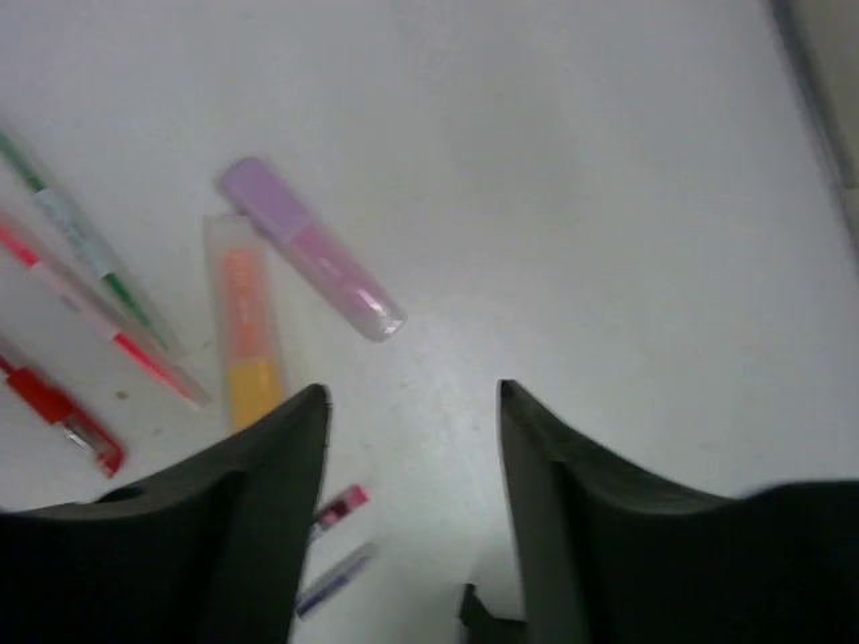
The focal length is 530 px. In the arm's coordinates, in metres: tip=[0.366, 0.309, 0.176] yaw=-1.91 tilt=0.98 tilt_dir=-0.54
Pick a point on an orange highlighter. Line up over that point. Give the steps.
Orange highlighter: pixel (234, 247)
Spot straight below the gripper: (345, 381)
Offset right in the picture: about -0.058 m
Offset up in the picture: about 0.070 m
Picture right, in the arm's axes = (cos(yaw), sin(yaw)) = (cos(-1.91), sin(-1.91)) = (-0.333, -0.943)
Picture up, in the arm's axes = (-sin(yaw), cos(yaw)) = (0.943, -0.333)
Move = offset right * picture right + offset up * picture up = -0.058 * (-0.333, -0.943) + 0.070 * (0.943, -0.333) = (0.085, 0.031) m
Goal = tip + move = (0.366, 0.309) + (0.085, 0.031) = (0.451, 0.340) m
Length of the move = sqrt(0.085^2 + 0.031^2) = 0.090 m
Lined up to begin with (within 0.02 m)? 0.090 >= 0.02, so no
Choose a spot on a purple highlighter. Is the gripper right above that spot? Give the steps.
Purple highlighter: pixel (251, 187)
Spot straight below the gripper: (345, 381)
Offset right in the picture: about -0.050 m
Offset up in the picture: about 0.100 m
Picture right, in the arm's axes = (cos(yaw), sin(yaw)) = (cos(-1.91), sin(-1.91)) = (-0.333, -0.943)
Picture up, in the arm's axes = (-sin(yaw), cos(yaw)) = (0.943, -0.333)
Move = offset right * picture right + offset up * picture up = -0.050 * (-0.333, -0.943) + 0.100 * (0.943, -0.333) = (0.111, 0.014) m
Goal = tip + move = (0.366, 0.309) + (0.111, 0.014) = (0.477, 0.323) m
Length of the move = sqrt(0.111^2 + 0.014^2) = 0.112 m
Lined up (within 0.02 m)? 0.112 >= 0.02, so no
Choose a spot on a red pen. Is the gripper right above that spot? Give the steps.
Red pen: pixel (48, 401)
Spot straight below the gripper: (345, 381)
Offset right in the picture: about -0.138 m
Offset up in the picture: about -0.007 m
Picture right, in the arm's axes = (cos(yaw), sin(yaw)) = (cos(-1.91), sin(-1.91)) = (-0.333, -0.943)
Picture up, in the arm's axes = (-sin(yaw), cos(yaw)) = (0.943, -0.333)
Move = offset right * picture right + offset up * picture up = -0.138 * (-0.333, -0.943) + (-0.007) * (0.943, -0.333) = (0.039, 0.132) m
Goal = tip + move = (0.366, 0.309) + (0.039, 0.132) = (0.405, 0.441) m
Length of the move = sqrt(0.039^2 + 0.132^2) = 0.138 m
Lined up (within 0.02 m)? 0.138 >= 0.02, so no
